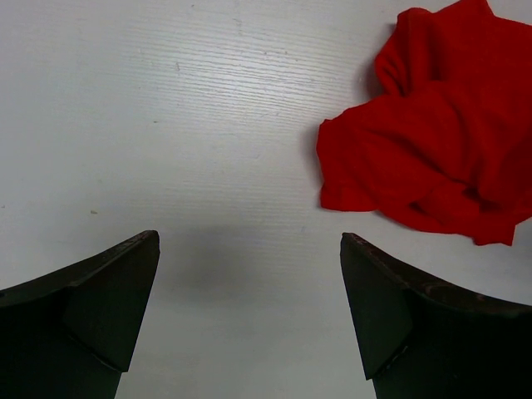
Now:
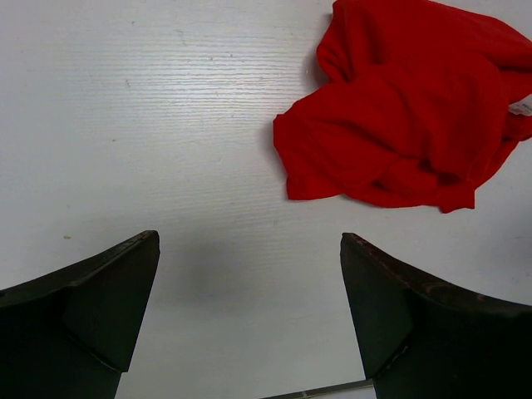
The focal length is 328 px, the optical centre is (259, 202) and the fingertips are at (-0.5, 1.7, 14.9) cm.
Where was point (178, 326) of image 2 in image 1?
[183, 321]
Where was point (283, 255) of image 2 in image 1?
[306, 263]
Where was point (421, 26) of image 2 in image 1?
[492, 47]
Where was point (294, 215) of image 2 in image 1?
[323, 224]
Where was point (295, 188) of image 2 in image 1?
[329, 197]
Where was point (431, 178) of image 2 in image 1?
[474, 207]
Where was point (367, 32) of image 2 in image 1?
[432, 47]
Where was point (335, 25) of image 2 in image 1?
[397, 36]
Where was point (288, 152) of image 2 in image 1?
[329, 159]
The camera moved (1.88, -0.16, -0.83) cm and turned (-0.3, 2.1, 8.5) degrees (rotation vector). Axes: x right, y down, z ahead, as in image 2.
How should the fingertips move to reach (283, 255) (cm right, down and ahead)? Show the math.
In image 1: (306, 263)
Lens distortion: small
With the camera's turn undone = (306, 263) rotated by (0.3, -2.1, -8.5) degrees = (302, 254)
Parallax in x = 302 - 283 = 19 px
Pixels from centre = 302 - 259 = 43 px
Depth = (focal length × move right - pixels from centre × move ahead) / parallax = (328 × 1.88 - 43 × (-0.83)) / 19 = (616.64 - (-35.69)) / 19 = 652.33 / 19 = 34.3 cm
Right of the camera = (x - centre x) × depth / focal length = (283 - 259) × 34.3 / 328 = 2.5 cm
Down from the camera = (y - centre y) × depth / focal length = (255 - 202) × 34.3 / 328 = 5.5 cm
Offset = (right, down, depth) - fingertips = (2.5, 5.5, 34.3) - (-0.5, 1.7, 14.9) = (3.0, 3.8, 19.4) cm
If I closed now, would that point be between the fingertips? no
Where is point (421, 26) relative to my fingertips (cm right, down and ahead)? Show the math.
In image 1: (492, 47)
Lens distortion: small
With the camera's turn undone = (492, 47) rotated by (0.3, -2.1, -8.5) degrees = (450, 17)
Parallax in x = 450 - 421 = 29 px
Pixels from centre = 450 - 259 = 191 px
Depth = (focal length × move right - pixels from centre × move ahead) / parallax = (328 × 1.88 - 191 × (-0.83)) / 29 = (616.64 - (-158.53)) / 29 = 775.17 / 29 = 26.7 cm
Right of the camera ≈ 13.4 cm
Down from the camera ≈ -14.6 cm
Offset = (right, down, depth) - fingertips = (13.4, -14.6, 26.7) - (-0.5, 1.7, 14.9) = (13.9, -16.3, 11.8) cm
If I closed now, would that point be between the fingertips? no
